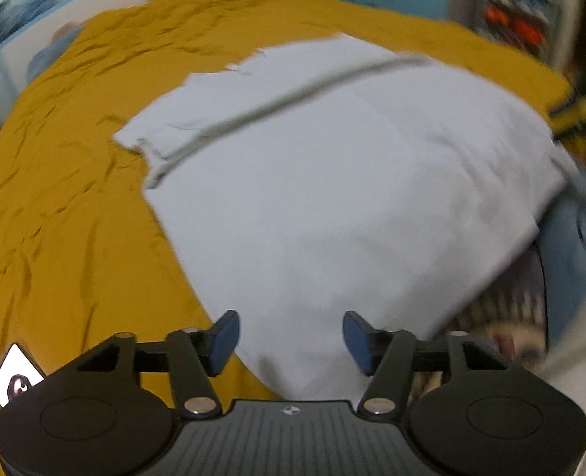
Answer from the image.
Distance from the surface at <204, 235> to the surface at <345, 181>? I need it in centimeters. I get 13.1 cm.
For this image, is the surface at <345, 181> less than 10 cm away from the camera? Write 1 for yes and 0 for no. 0
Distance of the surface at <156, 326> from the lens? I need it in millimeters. Maybe 205 mm.
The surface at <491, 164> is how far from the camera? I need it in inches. It's 10.3 in away.
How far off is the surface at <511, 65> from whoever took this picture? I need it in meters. 0.489 m or so.
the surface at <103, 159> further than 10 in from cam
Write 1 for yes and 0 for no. 1
